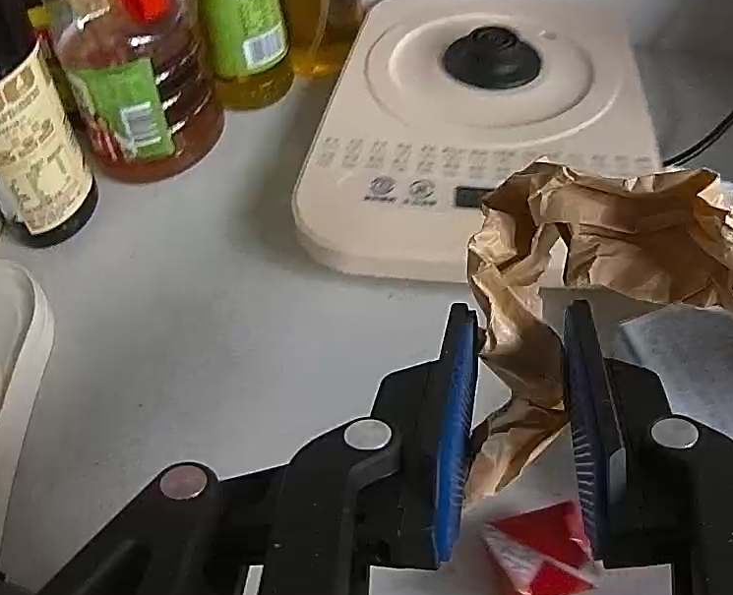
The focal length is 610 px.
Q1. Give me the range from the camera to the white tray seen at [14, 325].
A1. Approx. 9.9 inches

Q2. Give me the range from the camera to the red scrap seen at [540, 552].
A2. Approx. 7.5 inches

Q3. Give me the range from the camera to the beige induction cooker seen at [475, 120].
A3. Approx. 11.3 inches

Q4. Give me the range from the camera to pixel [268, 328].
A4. Approx. 10.3 inches

